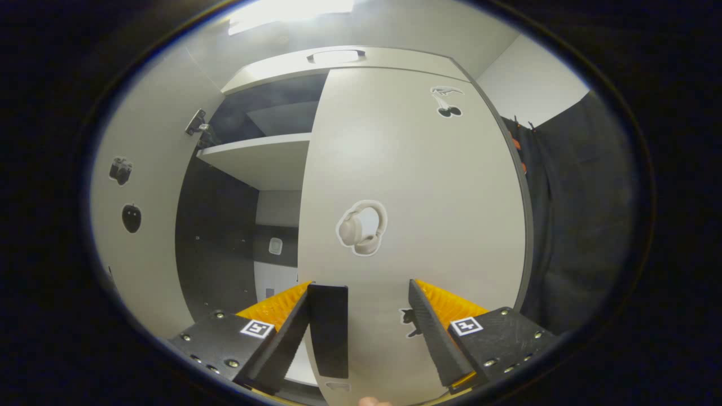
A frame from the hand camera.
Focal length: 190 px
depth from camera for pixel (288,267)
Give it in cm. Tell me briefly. Pixel (288,267) is at a depth of 42.6 cm.
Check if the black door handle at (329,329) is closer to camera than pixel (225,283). Yes.
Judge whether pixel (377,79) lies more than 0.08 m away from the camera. Yes.
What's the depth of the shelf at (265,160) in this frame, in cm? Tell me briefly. Measured from the camera, the shelf at (265,160) is 26.3 cm away.
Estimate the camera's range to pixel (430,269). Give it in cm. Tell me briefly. Along the camera's viewing axis, pixel (430,269) is 14.5 cm out.
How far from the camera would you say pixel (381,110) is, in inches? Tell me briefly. Seen from the camera, pixel (381,110) lies at a depth of 7.2 in.
